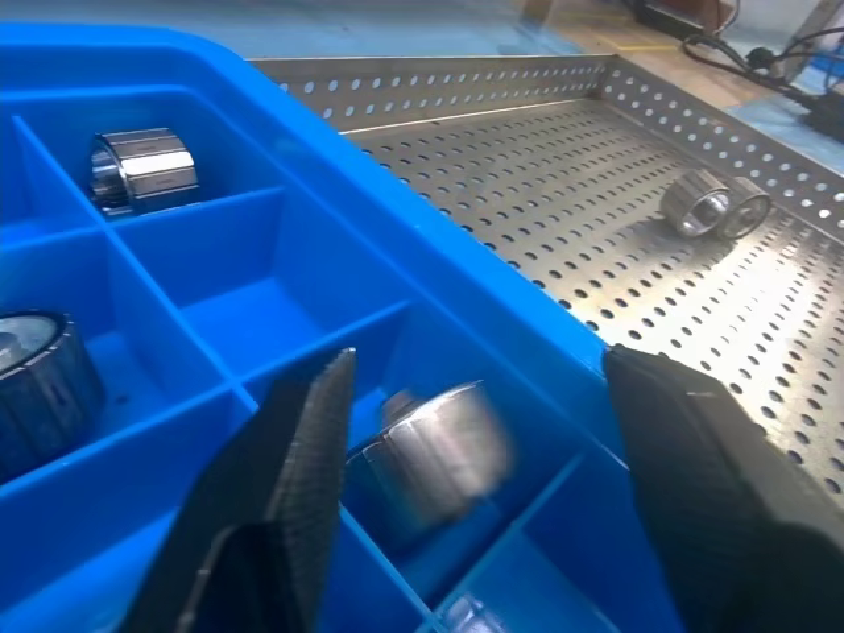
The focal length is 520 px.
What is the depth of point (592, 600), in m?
0.124
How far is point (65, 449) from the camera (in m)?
0.106
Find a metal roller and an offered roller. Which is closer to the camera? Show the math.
Metal roller: pixel (141, 170), depth ≈ 14.3 cm
Offered roller: pixel (50, 388), depth ≈ 9.9 cm
Depths: 9.9 < 14.3
Closer to the camera: offered roller
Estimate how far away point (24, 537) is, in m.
0.084
